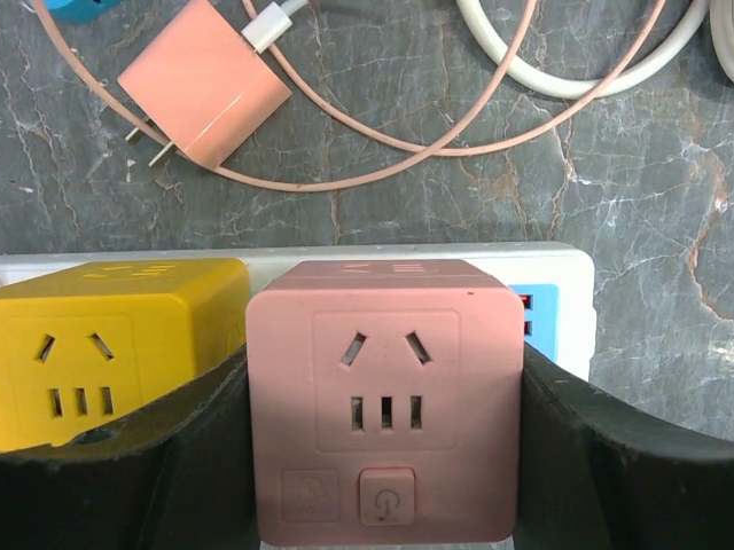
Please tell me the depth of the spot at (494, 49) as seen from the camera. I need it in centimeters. 18 centimeters
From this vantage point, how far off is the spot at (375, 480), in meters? 0.10 meters
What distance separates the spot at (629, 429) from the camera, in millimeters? 74 millimeters
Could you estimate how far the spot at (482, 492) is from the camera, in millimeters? 105 millimeters
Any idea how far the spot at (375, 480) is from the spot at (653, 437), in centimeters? 6 centimeters
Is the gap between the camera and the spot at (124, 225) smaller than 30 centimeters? yes
